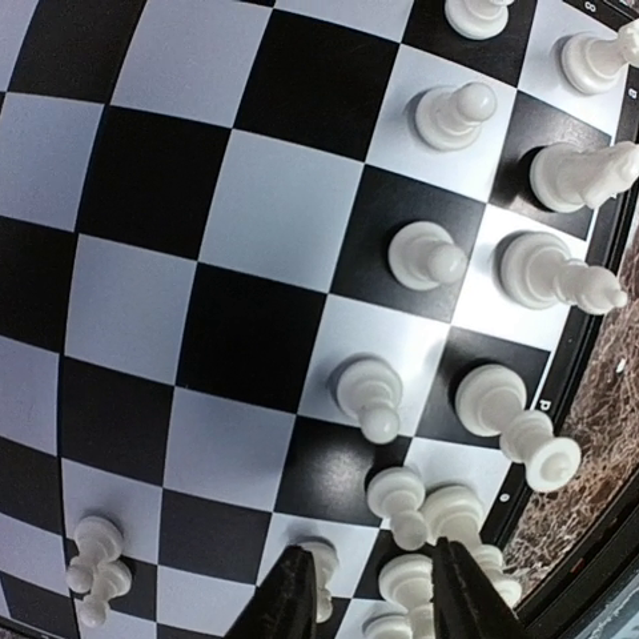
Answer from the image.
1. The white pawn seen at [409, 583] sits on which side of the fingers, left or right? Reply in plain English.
With the gripper as reference, the white pawn seen at [409, 583] sits to the right.
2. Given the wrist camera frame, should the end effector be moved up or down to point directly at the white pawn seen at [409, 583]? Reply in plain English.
In the wrist camera frame, the gripper points at the white pawn seen at [409, 583] by going down.
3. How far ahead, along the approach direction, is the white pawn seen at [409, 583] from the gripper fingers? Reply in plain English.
Depth-wise, along the approach, the white pawn seen at [409, 583] lies in front of the fingers by 1.6 cm.
